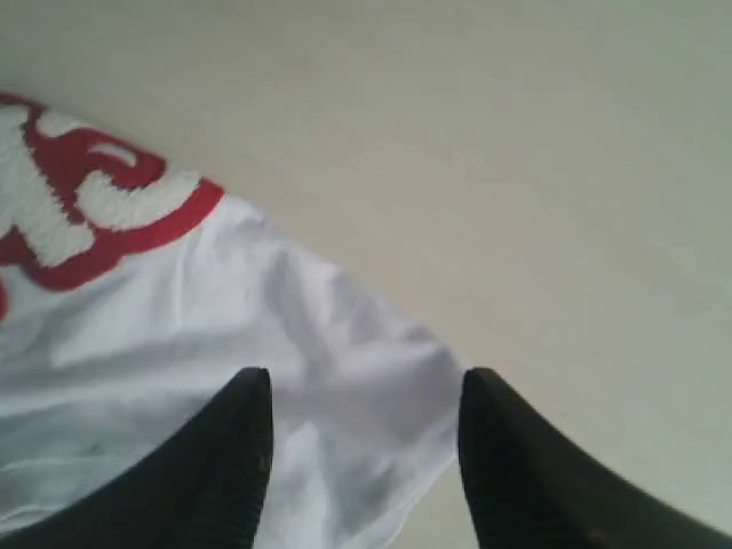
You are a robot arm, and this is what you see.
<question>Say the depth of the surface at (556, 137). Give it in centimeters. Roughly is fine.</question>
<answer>32 cm</answer>
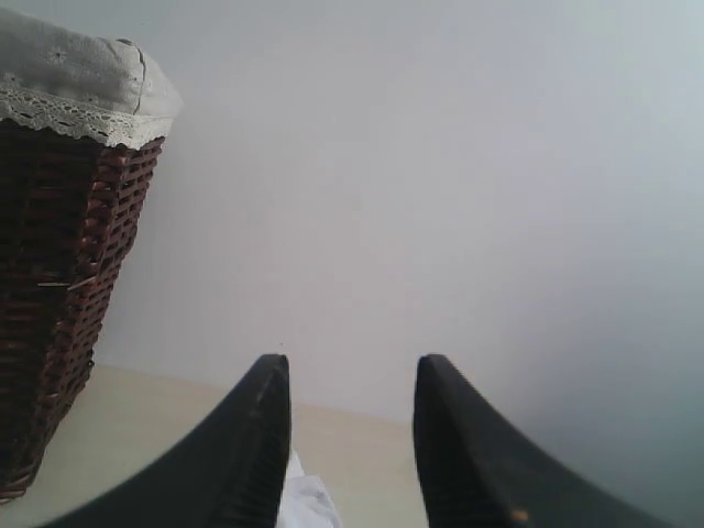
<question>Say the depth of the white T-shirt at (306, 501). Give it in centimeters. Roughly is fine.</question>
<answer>56 cm</answer>
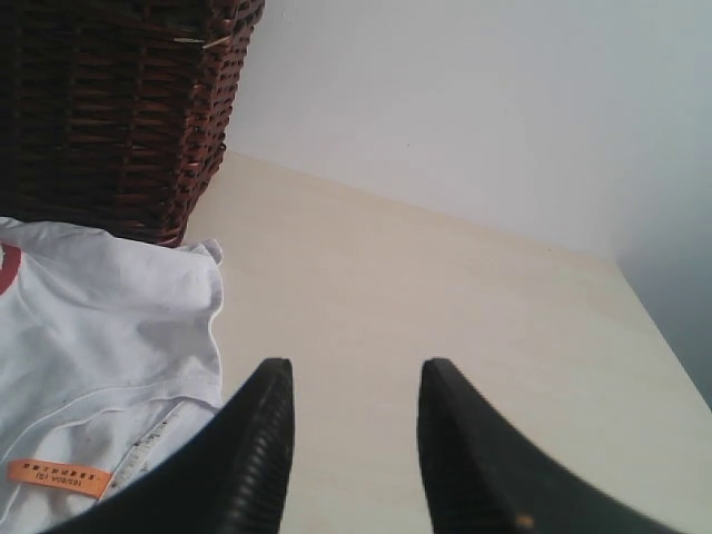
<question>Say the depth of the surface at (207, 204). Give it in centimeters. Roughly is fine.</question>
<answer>58 cm</answer>
